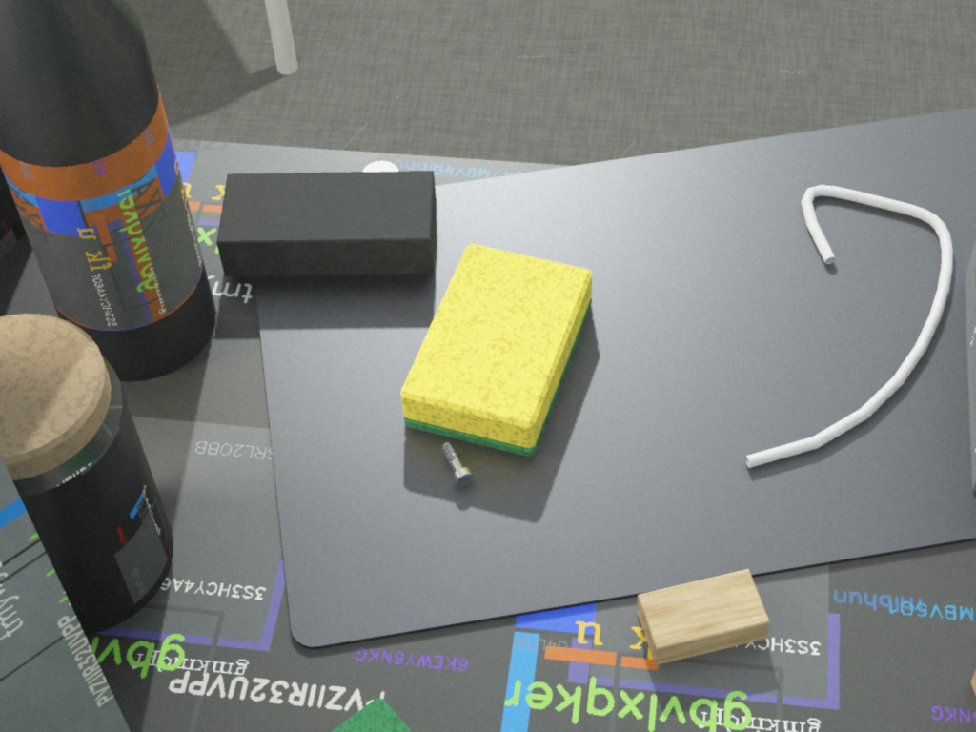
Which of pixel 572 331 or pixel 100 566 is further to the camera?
pixel 572 331

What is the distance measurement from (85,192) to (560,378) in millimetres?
241

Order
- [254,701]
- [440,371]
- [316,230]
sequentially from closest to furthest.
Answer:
1. [254,701]
2. [440,371]
3. [316,230]

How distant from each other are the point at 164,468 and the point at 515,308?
0.607 feet

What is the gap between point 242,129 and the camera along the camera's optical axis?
2.19m

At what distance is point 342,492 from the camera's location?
0.78 metres

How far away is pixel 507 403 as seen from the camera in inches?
30.41

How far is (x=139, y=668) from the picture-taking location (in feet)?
2.38

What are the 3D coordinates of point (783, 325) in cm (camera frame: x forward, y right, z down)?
(82.8, 14.7, -2.0)

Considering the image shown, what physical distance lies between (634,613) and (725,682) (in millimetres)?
51

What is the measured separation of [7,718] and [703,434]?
36.8 cm

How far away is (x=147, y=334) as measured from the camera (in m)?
0.80

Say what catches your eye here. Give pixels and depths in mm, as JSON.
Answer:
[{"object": "block", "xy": [702, 617], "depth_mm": 714}, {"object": "box", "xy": [328, 223], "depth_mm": 847}]

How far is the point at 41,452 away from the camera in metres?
0.64

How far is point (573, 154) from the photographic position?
2.14 meters

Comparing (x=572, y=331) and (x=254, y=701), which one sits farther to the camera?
(x=572, y=331)

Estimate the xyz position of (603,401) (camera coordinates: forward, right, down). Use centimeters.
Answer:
(80.3, 5.6, 1.7)

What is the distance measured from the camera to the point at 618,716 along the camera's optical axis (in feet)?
2.31
